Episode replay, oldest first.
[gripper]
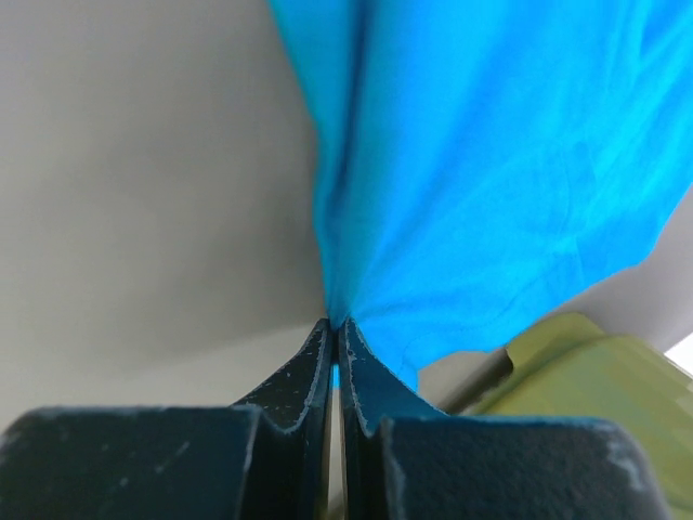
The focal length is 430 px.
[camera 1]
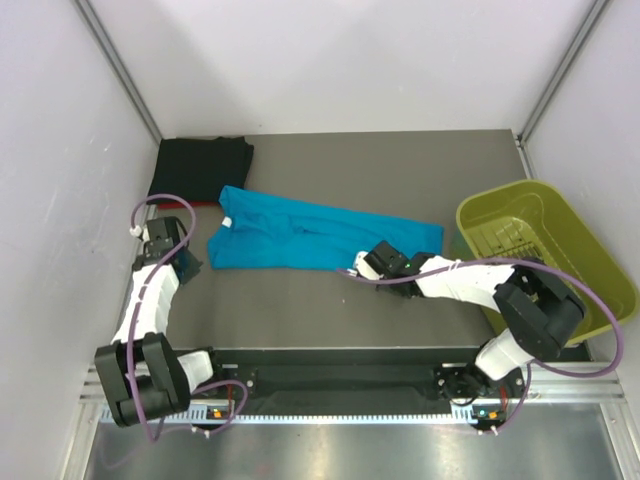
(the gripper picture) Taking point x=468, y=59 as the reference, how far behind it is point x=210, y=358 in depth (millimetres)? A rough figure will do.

about 25 millimetres

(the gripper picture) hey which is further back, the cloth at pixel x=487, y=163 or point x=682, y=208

point x=682, y=208

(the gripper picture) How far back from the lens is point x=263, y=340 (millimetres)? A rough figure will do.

about 149 millimetres

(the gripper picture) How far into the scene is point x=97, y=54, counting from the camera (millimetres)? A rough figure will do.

about 79 millimetres

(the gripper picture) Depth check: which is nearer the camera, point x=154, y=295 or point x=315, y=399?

point x=315, y=399

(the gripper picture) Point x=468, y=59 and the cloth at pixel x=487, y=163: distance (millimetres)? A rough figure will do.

about 39 millimetres

